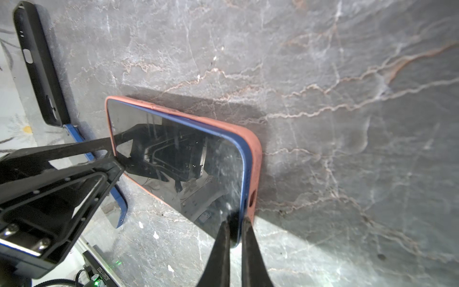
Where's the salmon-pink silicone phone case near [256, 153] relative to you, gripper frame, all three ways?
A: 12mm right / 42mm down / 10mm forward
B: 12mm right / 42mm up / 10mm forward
B
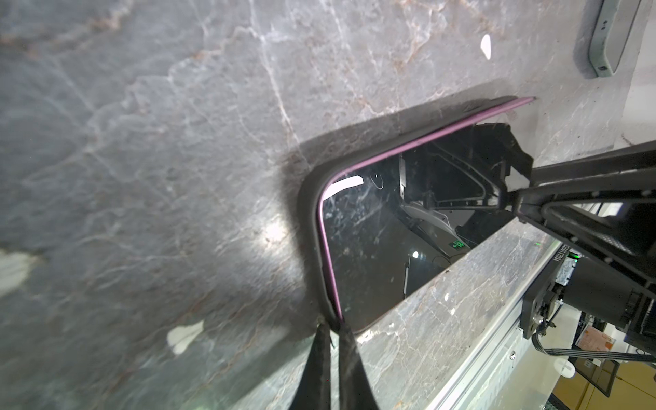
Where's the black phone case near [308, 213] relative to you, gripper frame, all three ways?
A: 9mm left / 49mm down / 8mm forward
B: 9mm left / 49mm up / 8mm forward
B
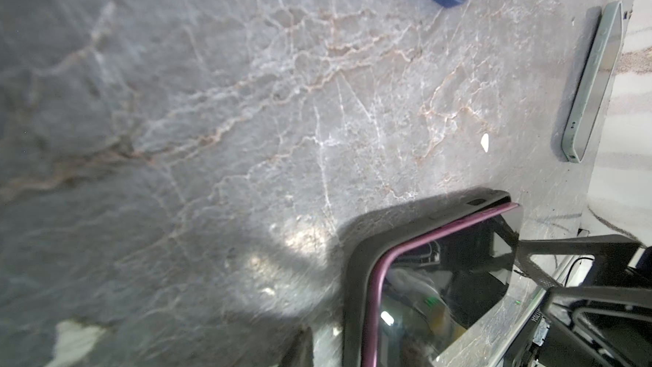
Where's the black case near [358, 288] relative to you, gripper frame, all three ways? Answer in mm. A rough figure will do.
3mm right / 16mm up / 10mm forward
